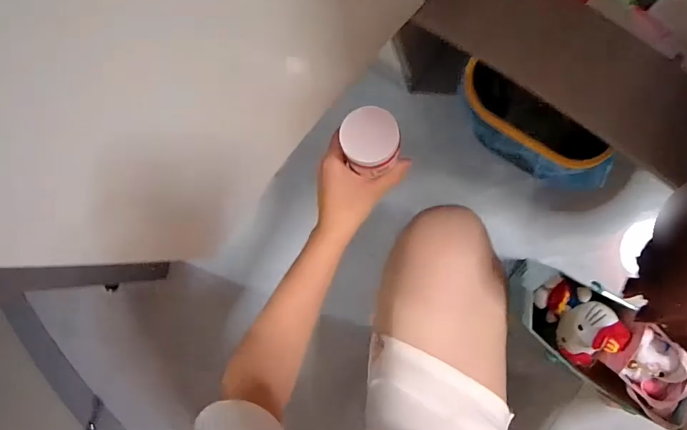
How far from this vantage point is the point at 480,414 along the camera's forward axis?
0.42m

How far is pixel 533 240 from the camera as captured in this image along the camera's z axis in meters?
0.68

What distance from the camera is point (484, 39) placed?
0.40 metres

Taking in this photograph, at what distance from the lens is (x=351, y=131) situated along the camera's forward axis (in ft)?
1.33

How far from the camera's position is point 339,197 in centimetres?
44.5

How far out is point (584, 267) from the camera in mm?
666

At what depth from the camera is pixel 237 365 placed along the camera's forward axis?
0.38 metres
